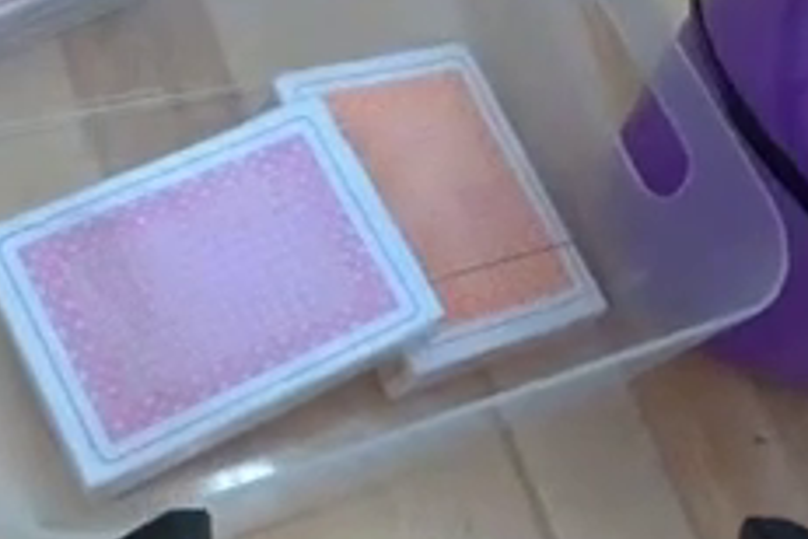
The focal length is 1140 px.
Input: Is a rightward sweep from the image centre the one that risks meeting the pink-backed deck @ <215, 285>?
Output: No.
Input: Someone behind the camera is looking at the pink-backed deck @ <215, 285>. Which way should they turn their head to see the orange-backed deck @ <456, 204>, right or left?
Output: Right.
